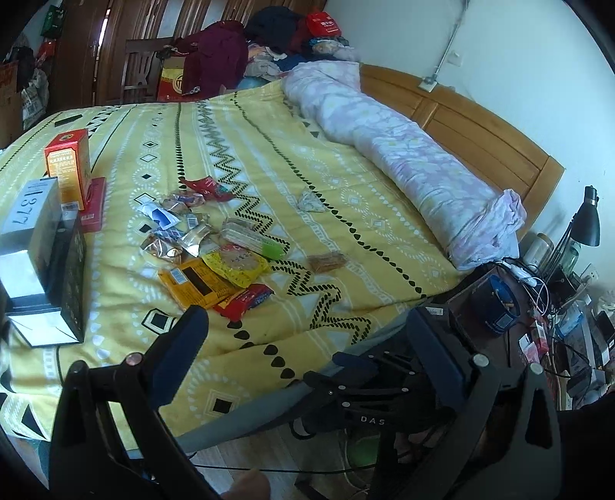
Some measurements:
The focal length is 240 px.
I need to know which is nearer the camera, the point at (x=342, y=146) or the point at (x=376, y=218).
The point at (x=376, y=218)
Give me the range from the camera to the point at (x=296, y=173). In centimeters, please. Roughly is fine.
67 cm
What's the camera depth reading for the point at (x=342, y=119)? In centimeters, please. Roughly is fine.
85 cm
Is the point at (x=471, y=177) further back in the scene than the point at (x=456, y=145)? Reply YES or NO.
NO
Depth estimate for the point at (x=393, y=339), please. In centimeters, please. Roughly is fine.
34 cm
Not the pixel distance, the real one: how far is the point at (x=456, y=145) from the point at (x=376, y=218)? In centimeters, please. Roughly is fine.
69 cm
